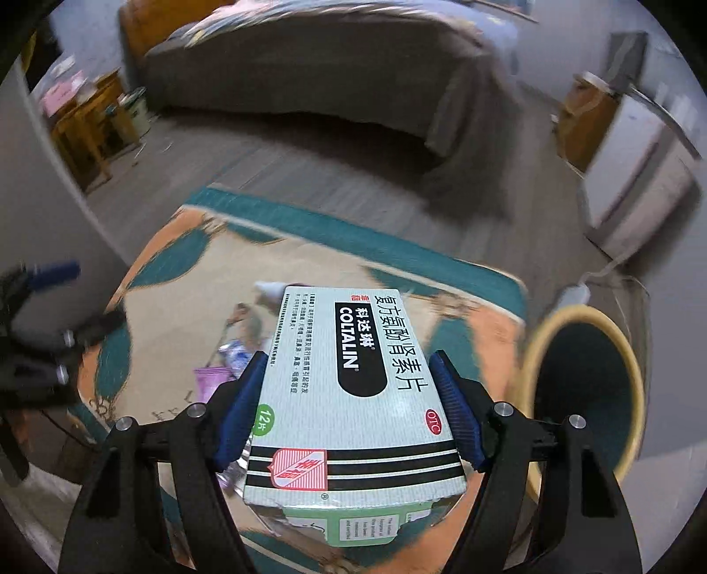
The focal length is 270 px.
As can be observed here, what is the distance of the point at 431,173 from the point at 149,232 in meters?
0.85

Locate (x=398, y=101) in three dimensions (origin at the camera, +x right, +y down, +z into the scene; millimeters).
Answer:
(125, -487, 576)

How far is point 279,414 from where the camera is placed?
0.08 m

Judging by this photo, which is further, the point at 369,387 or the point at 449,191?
the point at 449,191

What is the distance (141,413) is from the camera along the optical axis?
0.21 meters

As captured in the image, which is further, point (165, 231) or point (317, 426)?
point (165, 231)

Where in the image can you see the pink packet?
(212,380)

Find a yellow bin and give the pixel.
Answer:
(588, 398)

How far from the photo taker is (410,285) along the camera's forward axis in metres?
0.29

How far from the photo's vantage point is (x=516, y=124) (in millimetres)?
1123

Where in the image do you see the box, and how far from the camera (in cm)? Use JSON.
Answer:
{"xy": [354, 398], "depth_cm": 9.3}

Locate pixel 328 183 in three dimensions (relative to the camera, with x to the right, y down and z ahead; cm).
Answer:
(-6.3, -30.2, 73.3)

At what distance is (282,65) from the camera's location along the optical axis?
64.4cm

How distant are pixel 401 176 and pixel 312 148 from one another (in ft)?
1.05

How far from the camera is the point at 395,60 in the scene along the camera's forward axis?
1.618ft

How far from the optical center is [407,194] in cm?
71.7

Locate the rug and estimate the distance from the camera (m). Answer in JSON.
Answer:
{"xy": [177, 274], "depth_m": 0.303}

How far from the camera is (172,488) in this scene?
17.6 cm

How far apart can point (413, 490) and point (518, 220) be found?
84.7cm

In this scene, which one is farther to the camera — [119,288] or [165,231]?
[165,231]

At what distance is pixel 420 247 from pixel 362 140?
724mm
